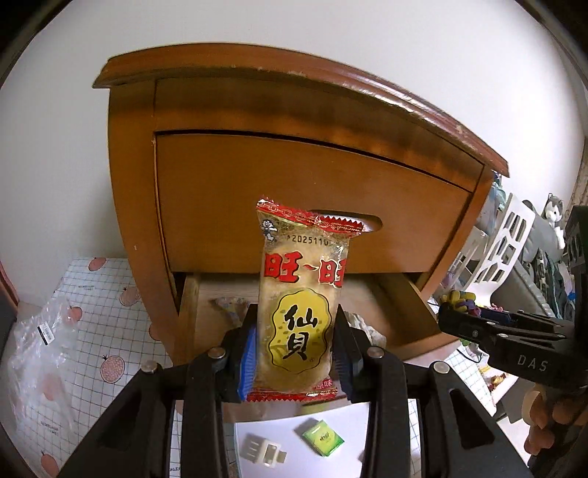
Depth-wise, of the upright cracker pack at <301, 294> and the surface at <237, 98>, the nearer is the upright cracker pack at <301, 294>.
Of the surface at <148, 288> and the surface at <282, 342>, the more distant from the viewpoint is the surface at <148, 288>.
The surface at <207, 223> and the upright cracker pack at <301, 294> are 14 centimeters apart.
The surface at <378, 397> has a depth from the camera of 6 centimeters.
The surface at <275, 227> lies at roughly 11 centimeters from the camera.
